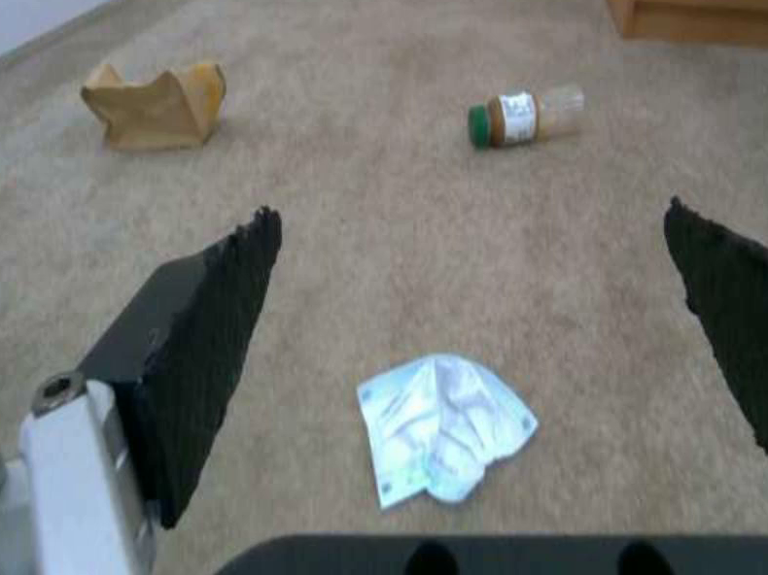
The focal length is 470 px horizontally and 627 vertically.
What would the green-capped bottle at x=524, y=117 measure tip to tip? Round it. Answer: 7 inches
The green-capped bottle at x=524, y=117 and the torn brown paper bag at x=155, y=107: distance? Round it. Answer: 20 inches
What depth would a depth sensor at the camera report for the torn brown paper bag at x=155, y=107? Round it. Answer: 25 inches
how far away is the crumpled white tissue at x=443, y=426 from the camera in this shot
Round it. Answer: 14 inches
